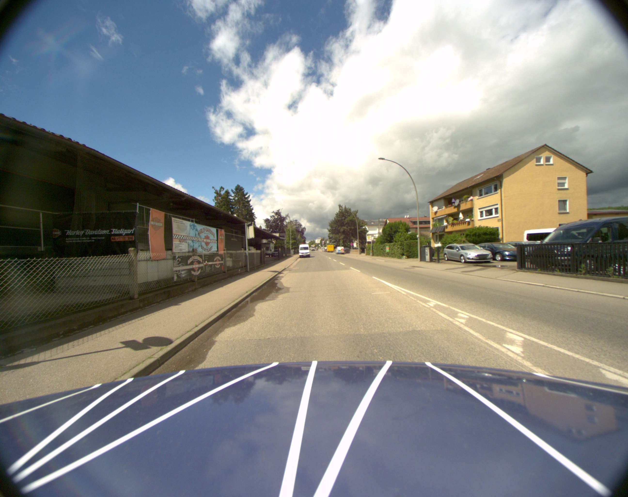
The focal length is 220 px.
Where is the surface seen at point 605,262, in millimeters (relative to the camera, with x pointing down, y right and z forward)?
(408, 10492, 7977)

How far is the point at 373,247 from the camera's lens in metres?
35.9

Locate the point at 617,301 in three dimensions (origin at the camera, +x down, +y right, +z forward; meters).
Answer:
(1.37, 8.32, 6.08)

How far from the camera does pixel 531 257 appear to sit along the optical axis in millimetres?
10496

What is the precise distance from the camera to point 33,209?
7966 mm

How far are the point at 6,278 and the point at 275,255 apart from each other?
35.5 meters

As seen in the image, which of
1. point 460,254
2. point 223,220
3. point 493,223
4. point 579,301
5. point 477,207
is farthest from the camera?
point 477,207

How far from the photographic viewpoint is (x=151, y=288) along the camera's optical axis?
24.8 ft

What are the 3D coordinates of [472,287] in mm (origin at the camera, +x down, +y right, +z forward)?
(1443, 6204, 8717)

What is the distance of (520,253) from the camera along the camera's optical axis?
35.9 ft

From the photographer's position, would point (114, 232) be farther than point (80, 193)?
No

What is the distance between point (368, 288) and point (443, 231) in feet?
108

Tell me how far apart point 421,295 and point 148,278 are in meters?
9.14

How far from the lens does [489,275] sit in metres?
11.7

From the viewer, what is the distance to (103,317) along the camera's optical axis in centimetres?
461

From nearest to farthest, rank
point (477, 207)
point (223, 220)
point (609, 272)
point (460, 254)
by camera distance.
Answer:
point (609, 272) → point (460, 254) → point (223, 220) → point (477, 207)

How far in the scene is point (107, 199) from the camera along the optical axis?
10551 millimetres

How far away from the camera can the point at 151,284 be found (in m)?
7.58

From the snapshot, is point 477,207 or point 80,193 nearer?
point 80,193

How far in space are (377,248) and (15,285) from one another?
32.9 m

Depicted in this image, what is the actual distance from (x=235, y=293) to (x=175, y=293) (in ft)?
6.48

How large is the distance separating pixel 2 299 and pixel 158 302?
203 inches

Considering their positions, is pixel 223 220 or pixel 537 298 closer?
pixel 537 298
